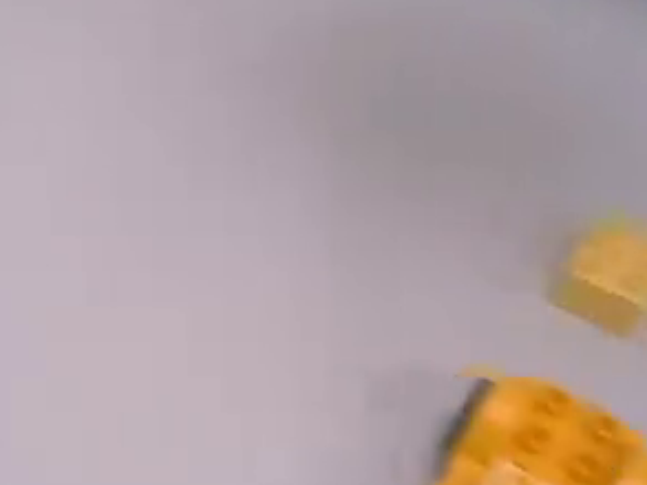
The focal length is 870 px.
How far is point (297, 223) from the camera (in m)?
0.346
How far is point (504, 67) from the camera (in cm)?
42.5
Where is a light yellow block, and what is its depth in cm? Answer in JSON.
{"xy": [612, 278], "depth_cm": 31.4}
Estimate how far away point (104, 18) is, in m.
0.428
